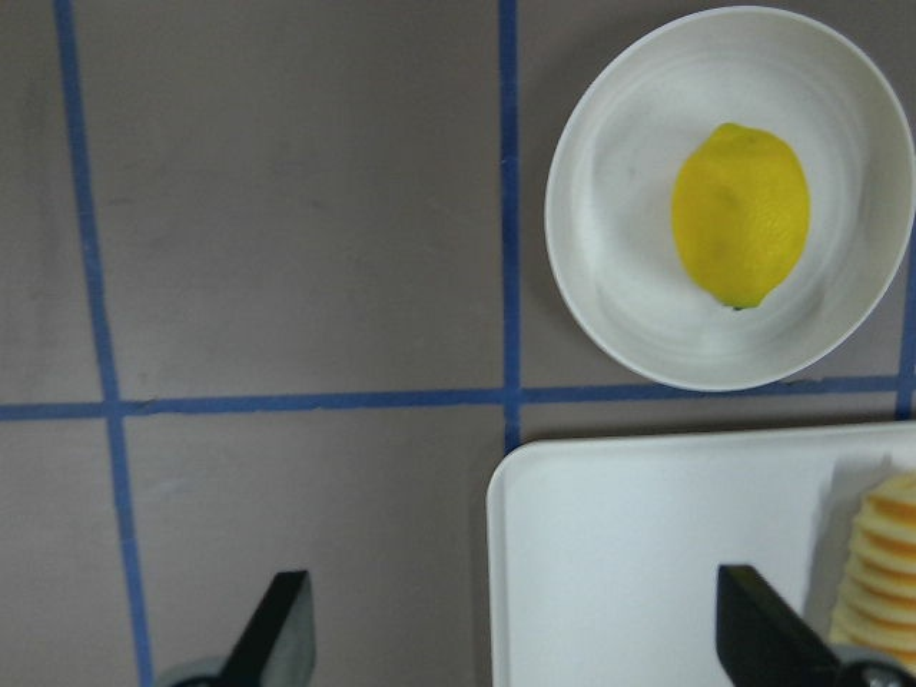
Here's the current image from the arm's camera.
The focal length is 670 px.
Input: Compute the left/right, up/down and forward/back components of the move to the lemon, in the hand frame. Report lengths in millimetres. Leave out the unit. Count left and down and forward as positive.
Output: (-118, -108, 166)
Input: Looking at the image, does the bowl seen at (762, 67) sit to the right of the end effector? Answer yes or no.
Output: Yes
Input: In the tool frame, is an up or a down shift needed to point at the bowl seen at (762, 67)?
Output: up
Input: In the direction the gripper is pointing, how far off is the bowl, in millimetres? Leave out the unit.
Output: 220
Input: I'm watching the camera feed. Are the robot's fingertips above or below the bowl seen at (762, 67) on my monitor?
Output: Below
